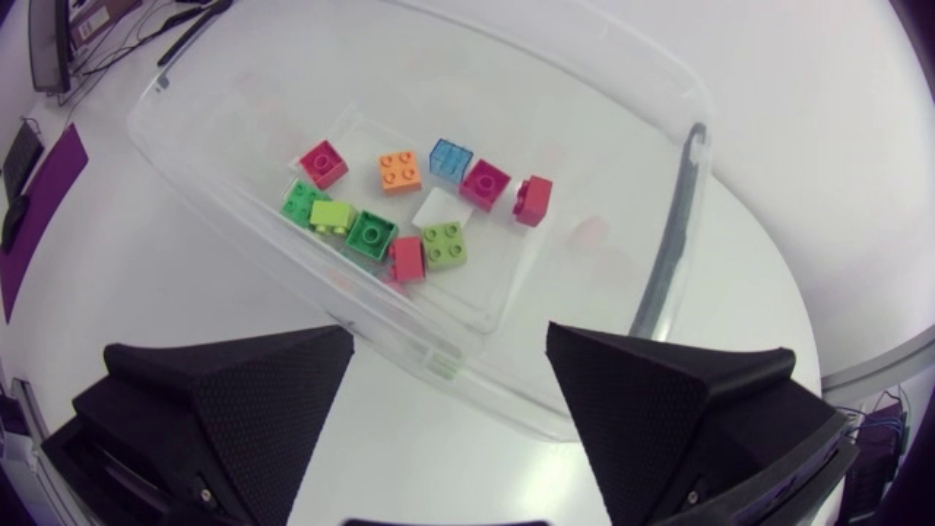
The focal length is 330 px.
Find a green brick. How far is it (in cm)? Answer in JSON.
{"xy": [371, 234], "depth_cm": 25.9}
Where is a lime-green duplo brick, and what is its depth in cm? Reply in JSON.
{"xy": [443, 241], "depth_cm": 26.1}
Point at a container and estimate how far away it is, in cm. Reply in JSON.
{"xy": [523, 79], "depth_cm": 42.1}
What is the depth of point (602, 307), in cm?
28.9
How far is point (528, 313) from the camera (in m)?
0.277
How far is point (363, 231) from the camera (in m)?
0.257
